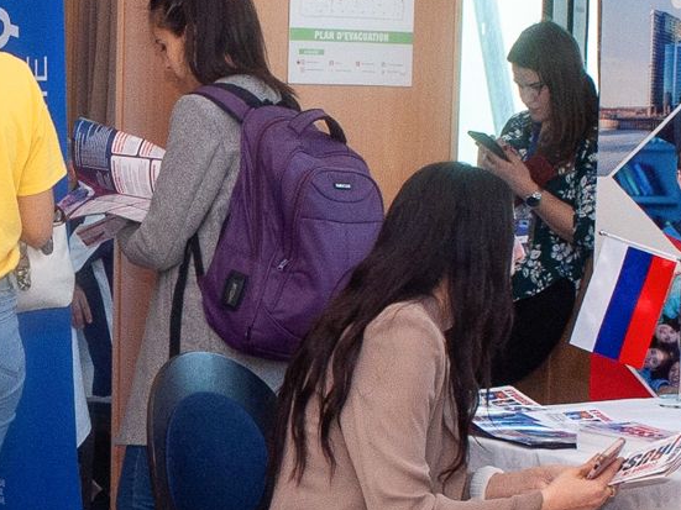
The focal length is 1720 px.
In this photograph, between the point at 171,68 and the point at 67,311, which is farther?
the point at 67,311

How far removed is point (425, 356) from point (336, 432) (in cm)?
17

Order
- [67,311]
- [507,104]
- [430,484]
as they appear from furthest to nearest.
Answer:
[507,104] > [67,311] > [430,484]

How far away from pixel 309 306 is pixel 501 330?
0.68 m

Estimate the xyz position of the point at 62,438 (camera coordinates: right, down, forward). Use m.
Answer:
(-0.65, 0.44, 4.15)

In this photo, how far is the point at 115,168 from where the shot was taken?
3344mm

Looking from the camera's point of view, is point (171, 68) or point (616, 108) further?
point (616, 108)

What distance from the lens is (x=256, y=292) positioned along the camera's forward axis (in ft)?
9.94

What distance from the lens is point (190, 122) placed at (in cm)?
312

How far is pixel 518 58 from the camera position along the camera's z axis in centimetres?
455

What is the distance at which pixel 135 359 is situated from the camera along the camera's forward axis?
3.94m

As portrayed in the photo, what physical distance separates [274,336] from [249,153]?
0.33m

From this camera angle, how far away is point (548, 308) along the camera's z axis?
4.51 m

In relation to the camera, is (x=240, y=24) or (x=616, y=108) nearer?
(x=240, y=24)

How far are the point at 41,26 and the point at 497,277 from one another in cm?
200

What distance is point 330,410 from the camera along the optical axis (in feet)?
7.61

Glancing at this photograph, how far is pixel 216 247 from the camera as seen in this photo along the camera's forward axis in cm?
314

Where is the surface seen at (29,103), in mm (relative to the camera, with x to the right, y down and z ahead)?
(-540, -265, 3067)

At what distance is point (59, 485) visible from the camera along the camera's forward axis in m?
4.17

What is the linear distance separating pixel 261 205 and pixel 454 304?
0.75 m

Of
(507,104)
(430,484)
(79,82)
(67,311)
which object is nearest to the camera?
(430,484)

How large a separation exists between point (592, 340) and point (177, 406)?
80 cm

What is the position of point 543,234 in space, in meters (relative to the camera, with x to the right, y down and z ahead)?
(0.53, -0.06, 4.47)
